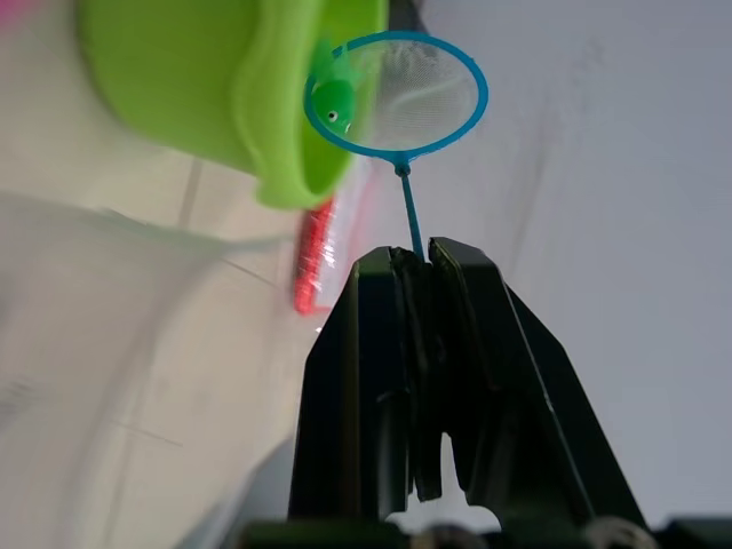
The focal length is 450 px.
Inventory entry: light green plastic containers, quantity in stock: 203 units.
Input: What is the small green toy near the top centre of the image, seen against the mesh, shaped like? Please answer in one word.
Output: Fish
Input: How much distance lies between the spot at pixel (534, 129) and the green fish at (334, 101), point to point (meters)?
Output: Approx. 0.569 m.
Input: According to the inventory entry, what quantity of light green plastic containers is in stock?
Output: 203 units
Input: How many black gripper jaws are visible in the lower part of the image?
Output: There are two black gripper jaws.
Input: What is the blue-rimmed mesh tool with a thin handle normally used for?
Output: Scooping items out of water
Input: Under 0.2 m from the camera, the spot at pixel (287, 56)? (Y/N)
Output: Y.
